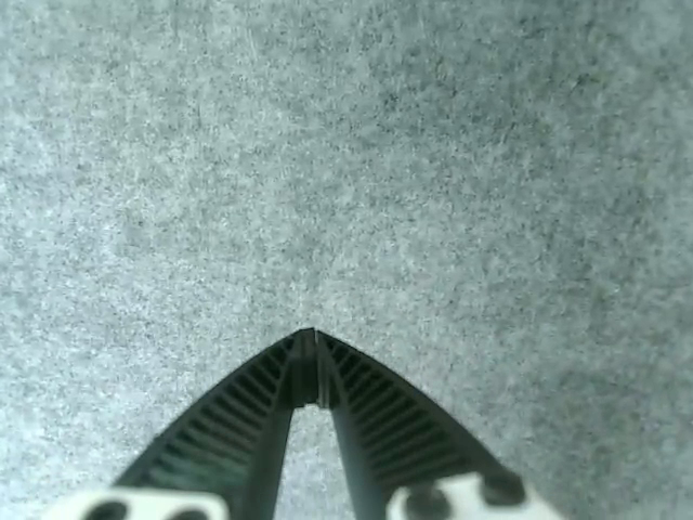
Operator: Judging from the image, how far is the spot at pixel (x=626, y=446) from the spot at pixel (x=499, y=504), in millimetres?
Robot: 197 millimetres
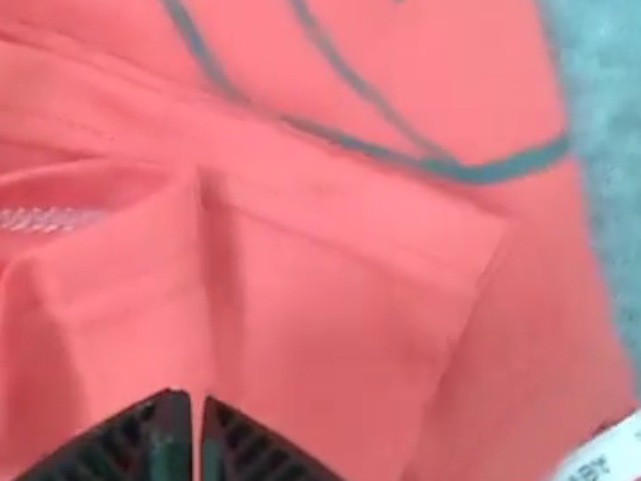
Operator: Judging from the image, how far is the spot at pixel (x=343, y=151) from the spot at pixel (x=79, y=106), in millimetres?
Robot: 48 millimetres
